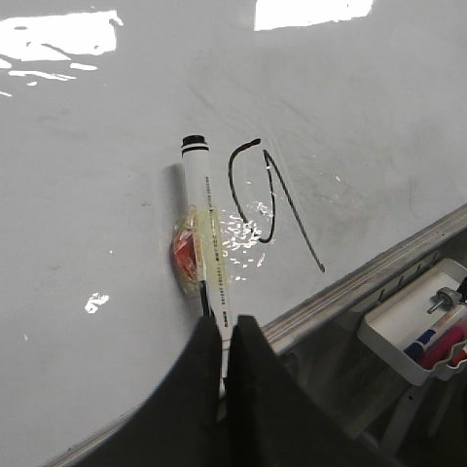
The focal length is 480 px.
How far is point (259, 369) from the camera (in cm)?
8.7
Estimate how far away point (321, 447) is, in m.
0.065
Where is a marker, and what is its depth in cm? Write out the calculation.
Pixel: (196, 155)
Opposite edges: (196, 258), (222, 254)
Apparent span = √((222 − 196)² + (258 − 254)²) = 26 px
Physical span ≈ 1.5 cm
Distance = focal length × physical span ÷ apparent span = 480 × 1.5 ÷ 26 = 27.7 cm
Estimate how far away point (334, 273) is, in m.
0.346
